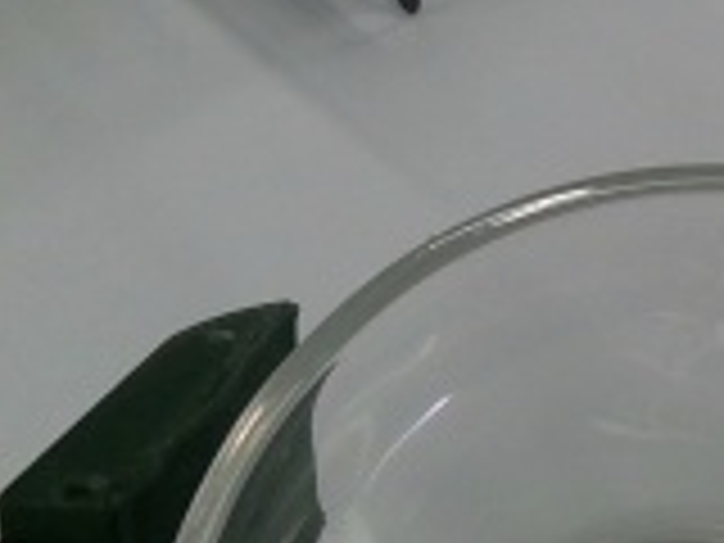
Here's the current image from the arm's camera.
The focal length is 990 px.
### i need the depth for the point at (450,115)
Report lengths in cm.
Its depth is about 22.7 centimetres.

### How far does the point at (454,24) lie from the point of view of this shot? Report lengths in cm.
Maybe 24.4 centimetres.

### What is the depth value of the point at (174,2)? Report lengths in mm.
I'd estimate 271 millimetres.

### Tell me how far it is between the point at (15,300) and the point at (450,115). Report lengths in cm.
It comes to 9.9 centimetres.

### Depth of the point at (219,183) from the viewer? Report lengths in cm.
23.1 centimetres.

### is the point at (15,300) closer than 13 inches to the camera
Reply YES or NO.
YES

